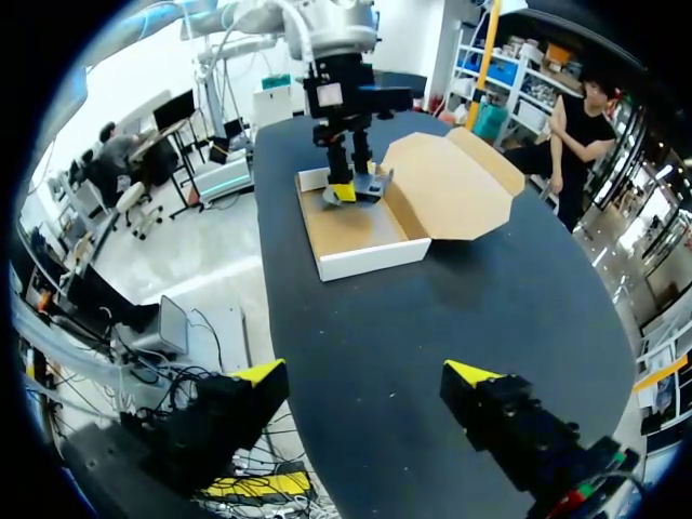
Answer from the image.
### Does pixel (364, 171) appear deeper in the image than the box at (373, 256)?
yes

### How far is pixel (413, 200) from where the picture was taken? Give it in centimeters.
31.2 cm

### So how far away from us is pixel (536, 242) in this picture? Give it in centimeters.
35.9 cm

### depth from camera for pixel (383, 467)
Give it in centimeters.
16.7 cm

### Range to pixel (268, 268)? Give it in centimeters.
28.8 cm

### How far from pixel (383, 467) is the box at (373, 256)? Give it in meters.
0.236 m

